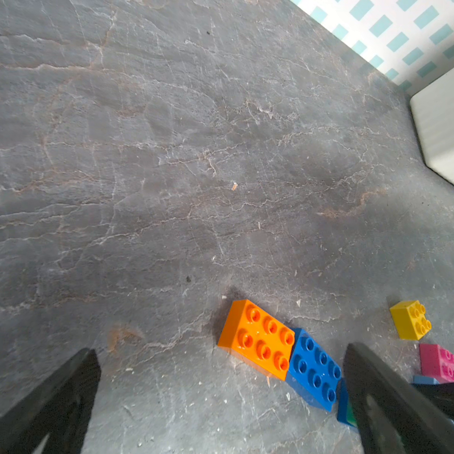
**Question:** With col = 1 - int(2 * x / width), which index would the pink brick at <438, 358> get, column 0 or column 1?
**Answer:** column 0

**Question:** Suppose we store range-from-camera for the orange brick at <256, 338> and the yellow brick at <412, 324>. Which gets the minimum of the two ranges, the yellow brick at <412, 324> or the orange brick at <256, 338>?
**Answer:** the orange brick

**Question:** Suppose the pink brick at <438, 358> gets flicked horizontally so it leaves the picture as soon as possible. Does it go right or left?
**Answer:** right

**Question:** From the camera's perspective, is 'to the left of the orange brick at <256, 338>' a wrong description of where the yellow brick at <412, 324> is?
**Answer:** yes

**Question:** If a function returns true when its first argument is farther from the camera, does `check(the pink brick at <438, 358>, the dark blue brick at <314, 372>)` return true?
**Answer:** yes

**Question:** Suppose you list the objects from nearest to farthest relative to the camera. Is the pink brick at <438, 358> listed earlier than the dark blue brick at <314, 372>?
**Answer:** no

